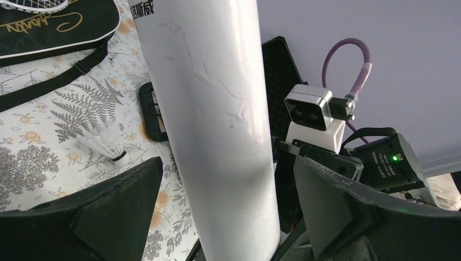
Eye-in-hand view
remaining stroke from the fingertips to the shuttlecock	170 millimeters
remaining stroke from the fingertips to the thin black strap at pixel x=13, y=99	163 millimeters
remaining stroke from the fingertips to the tube	20 millimeters
remaining stroke from the fingertips to the bag at pixel x=42, y=35	284 millimeters
